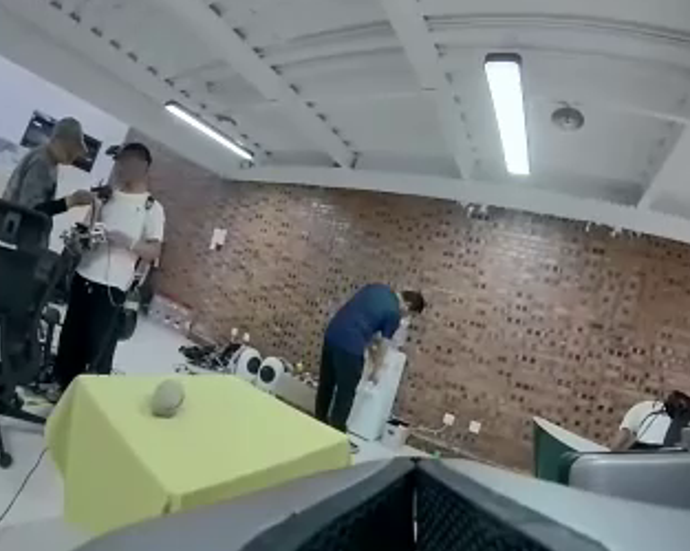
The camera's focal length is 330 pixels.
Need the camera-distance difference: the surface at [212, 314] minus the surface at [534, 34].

~10.4 feet

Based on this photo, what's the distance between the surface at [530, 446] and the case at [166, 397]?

~9.2 feet

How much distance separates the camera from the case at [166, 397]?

~2.8 feet

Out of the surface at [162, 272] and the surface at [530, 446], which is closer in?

The surface at [530, 446]

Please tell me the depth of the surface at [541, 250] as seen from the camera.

~8.9 feet

